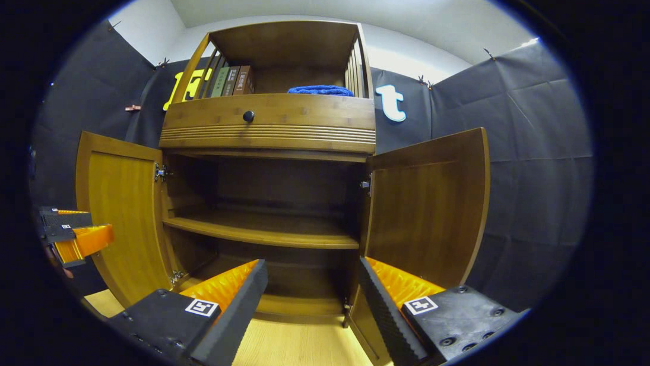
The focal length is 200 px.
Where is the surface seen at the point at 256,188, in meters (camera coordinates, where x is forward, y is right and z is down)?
(0.717, -0.269, 0.027)

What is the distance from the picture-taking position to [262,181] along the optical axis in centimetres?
72.5

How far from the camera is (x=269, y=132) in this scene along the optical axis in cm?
38.3

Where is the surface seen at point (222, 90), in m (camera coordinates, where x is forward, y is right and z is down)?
(0.577, -0.390, -0.407)

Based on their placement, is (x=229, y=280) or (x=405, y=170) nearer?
(x=229, y=280)

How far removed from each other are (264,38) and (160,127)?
28.22 inches

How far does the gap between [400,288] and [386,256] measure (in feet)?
0.81

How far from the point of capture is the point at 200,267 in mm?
551

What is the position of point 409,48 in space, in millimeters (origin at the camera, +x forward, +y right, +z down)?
(1113, 753, -1272)

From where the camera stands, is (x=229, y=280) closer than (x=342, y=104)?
Yes

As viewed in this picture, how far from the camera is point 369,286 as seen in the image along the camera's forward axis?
11.3cm

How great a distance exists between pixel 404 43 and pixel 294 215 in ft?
5.71

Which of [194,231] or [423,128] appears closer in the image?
[194,231]

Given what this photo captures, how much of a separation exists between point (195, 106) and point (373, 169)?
0.46 m

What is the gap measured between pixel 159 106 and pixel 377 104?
4.115 feet

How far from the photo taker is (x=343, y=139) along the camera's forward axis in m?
0.40

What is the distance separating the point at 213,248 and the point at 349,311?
61.9cm

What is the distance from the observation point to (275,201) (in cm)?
73.6

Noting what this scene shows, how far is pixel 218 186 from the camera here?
677 mm

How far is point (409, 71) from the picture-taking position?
109.8 cm

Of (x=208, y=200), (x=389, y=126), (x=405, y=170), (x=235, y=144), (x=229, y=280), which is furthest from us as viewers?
(x=389, y=126)

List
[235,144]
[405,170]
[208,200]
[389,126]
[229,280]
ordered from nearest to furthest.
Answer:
1. [229,280]
2. [405,170]
3. [235,144]
4. [208,200]
5. [389,126]

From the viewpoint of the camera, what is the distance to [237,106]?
373 mm
